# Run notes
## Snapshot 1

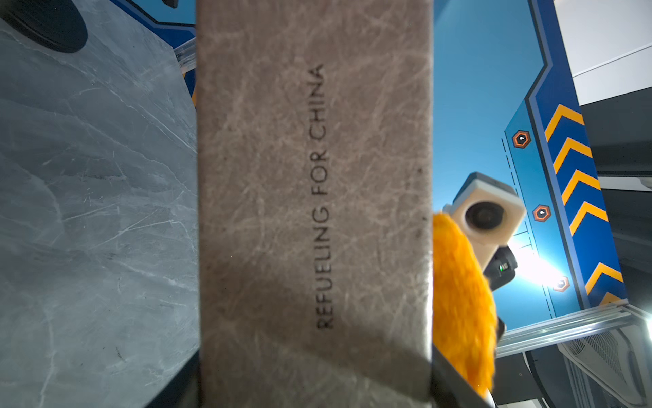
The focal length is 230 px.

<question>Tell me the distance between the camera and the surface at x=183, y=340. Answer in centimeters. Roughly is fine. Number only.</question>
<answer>36</answer>
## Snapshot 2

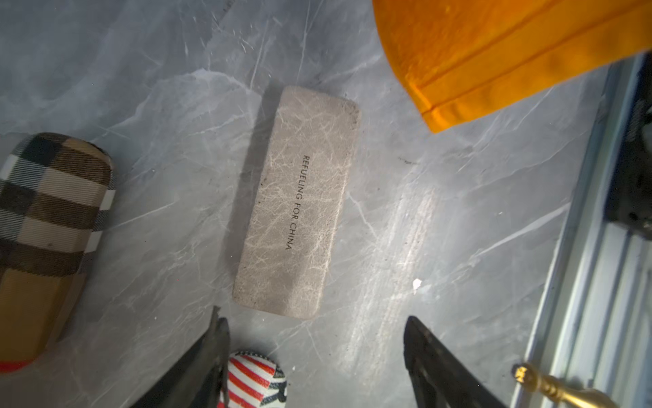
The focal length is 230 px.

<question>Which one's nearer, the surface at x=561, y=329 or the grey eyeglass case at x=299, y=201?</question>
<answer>grey eyeglass case at x=299, y=201</answer>
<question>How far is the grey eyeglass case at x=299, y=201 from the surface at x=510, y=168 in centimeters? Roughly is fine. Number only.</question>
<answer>21</answer>
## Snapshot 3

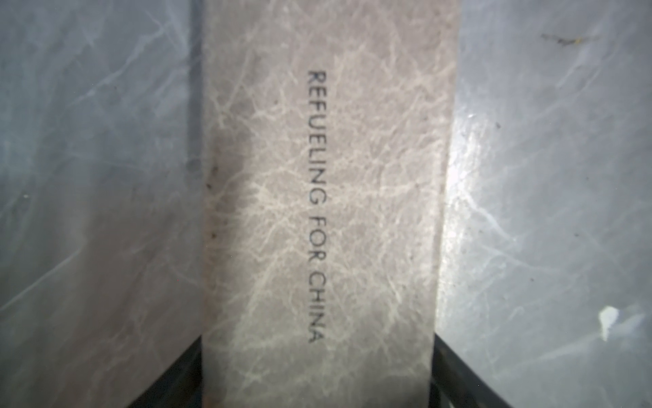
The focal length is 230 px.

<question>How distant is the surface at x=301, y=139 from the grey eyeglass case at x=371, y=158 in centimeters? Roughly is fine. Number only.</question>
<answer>2</answer>
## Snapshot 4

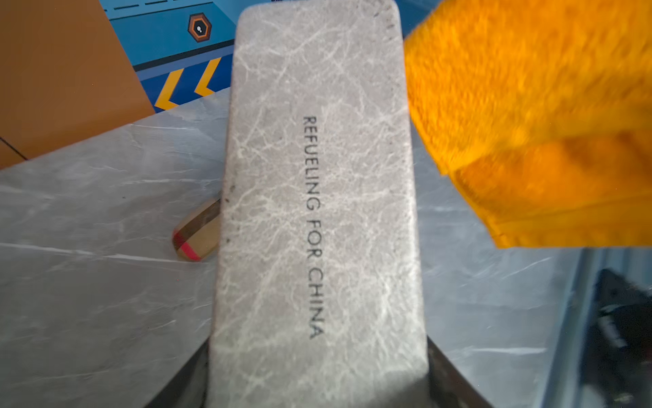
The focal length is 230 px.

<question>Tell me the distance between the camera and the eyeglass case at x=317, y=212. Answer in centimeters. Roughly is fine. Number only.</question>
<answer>8</answer>
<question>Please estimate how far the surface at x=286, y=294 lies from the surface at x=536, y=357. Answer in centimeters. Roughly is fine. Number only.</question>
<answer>41</answer>
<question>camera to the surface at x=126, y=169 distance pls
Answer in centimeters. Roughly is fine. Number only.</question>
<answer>37</answer>
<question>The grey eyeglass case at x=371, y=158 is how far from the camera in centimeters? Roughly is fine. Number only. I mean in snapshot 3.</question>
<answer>6</answer>
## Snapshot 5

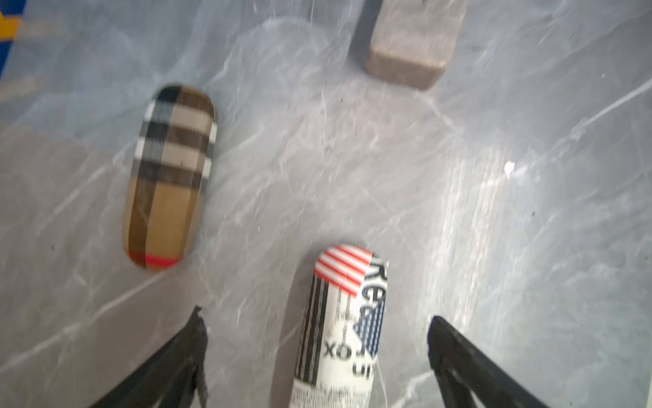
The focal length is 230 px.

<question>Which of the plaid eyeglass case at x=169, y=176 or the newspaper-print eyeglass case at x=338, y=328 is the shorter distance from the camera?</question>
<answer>newspaper-print eyeglass case</answer>
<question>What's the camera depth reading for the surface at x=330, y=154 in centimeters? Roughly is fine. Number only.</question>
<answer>22</answer>
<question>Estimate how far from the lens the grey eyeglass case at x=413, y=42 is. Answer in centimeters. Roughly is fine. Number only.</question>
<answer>18</answer>
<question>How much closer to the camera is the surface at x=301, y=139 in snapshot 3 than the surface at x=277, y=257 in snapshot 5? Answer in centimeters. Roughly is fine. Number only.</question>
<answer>15</answer>
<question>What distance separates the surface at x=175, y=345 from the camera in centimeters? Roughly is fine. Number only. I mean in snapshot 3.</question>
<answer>10</answer>
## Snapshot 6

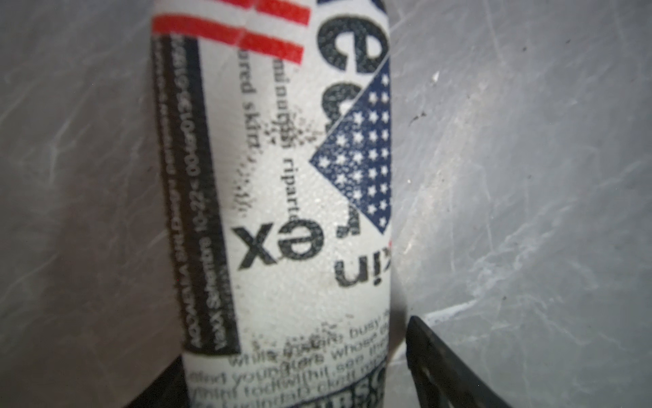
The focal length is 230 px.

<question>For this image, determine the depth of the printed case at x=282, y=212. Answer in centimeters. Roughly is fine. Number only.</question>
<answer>5</answer>
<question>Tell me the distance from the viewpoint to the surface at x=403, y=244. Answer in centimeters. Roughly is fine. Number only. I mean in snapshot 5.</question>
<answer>20</answer>
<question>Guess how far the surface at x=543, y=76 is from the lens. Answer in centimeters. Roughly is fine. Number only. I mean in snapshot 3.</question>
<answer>9</answer>
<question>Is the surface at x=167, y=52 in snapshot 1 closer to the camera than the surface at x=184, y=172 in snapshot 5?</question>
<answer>No</answer>
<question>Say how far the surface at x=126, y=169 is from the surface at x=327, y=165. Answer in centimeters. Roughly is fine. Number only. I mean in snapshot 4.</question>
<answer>43</answer>
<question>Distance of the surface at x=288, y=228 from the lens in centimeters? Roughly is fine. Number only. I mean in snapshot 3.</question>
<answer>6</answer>
